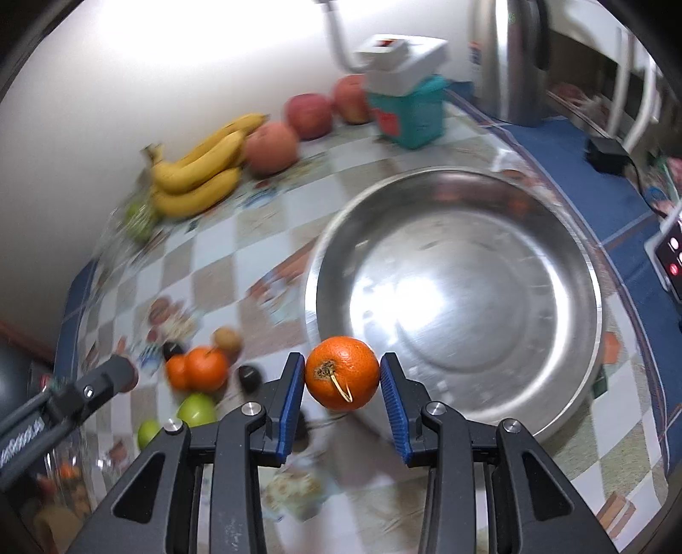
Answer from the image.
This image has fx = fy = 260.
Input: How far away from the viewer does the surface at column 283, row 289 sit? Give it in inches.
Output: 9.3 in.
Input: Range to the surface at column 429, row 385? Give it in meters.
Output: 0.169 m.
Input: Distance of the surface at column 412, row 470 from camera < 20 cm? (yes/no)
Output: Yes.
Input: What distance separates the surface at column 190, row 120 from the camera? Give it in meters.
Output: 0.320 m.
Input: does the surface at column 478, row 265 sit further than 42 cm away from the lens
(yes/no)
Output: No.
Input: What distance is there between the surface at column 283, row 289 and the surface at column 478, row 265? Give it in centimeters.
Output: 17.3 cm.
